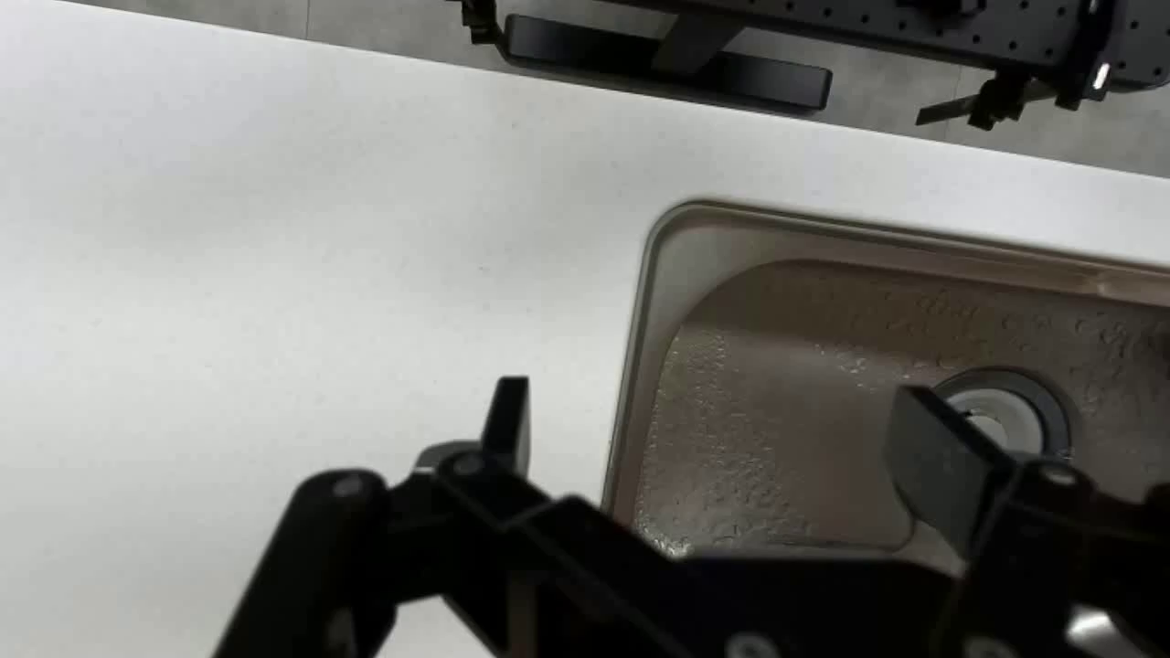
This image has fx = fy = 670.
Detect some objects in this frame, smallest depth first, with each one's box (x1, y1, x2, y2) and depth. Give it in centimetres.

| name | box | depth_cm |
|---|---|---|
| stainless steel sink | [605, 205, 1170, 568] | 66.0 |
| sink drain strainer | [934, 368, 1071, 460] | 69.0 |

